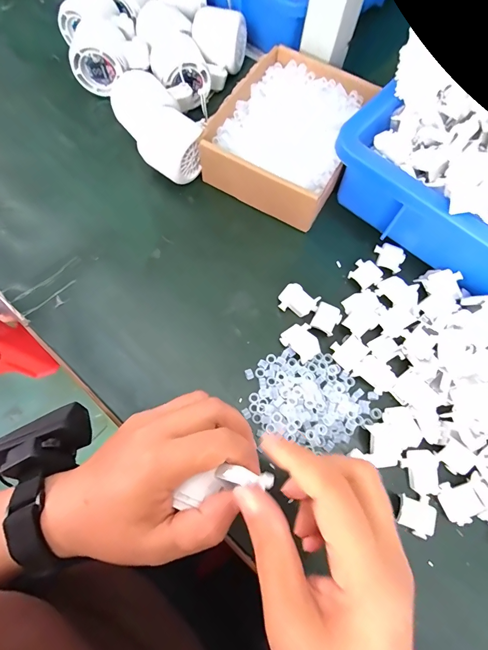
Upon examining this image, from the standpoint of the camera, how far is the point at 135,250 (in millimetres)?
340

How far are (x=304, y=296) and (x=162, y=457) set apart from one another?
7.65 inches

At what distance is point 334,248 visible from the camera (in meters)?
0.353

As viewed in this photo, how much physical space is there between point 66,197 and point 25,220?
0.046m

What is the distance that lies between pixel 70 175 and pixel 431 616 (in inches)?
19.81

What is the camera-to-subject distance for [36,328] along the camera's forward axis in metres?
0.303

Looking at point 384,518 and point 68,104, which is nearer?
point 384,518

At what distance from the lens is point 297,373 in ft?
0.979

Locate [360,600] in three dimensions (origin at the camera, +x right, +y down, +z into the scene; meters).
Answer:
(0.049, 0.116, 0.145)

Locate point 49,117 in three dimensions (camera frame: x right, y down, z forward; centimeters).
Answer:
(-23.1, -24.8, 41.1)

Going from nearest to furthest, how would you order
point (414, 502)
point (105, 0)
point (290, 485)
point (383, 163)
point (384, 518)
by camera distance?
1. point (384, 518)
2. point (290, 485)
3. point (414, 502)
4. point (383, 163)
5. point (105, 0)

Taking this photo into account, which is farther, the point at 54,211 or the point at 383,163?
the point at 54,211

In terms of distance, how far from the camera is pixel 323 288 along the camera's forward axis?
0.337 meters

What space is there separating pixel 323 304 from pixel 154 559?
0.775 feet

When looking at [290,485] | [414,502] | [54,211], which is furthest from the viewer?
[54,211]

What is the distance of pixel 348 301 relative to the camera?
0.328 m

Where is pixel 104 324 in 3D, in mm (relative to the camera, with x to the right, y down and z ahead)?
(-128, -1, 315)

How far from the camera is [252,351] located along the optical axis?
12.31 inches

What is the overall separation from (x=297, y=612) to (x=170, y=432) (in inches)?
4.41

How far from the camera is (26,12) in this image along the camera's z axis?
0.466m

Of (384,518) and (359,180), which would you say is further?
(359,180)

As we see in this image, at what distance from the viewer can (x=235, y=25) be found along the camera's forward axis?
389 mm

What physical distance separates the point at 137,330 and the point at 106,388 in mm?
60
